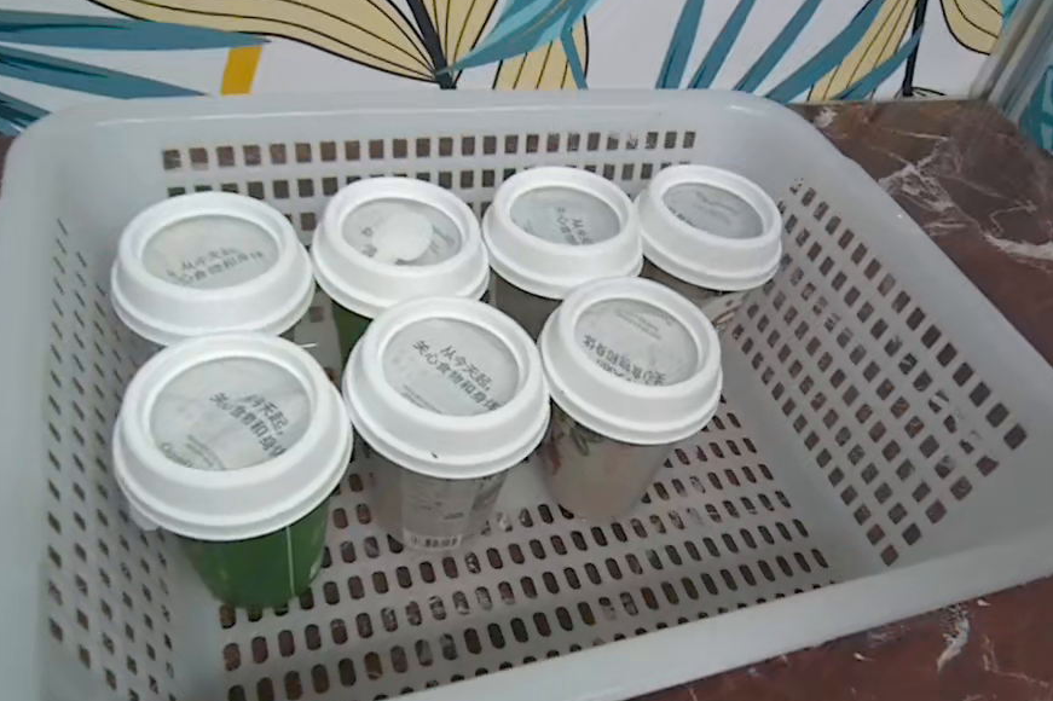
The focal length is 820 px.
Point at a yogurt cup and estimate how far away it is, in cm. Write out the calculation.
Position in the image: (445, 375)
Edges: (368, 442), (545, 390)
Span in the image = sqrt((545 - 368)**2 + (442 - 390)**2) = 184 px
Physical span ~ 6.2 cm
Depth = focal length * physical span / span in the image = 820 * 6.2 / 184 = 27.6 cm
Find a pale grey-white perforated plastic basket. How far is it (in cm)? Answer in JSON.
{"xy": [896, 475], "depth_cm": 34.7}
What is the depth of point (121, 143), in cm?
31.6
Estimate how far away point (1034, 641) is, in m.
0.36
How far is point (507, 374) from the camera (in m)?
0.29
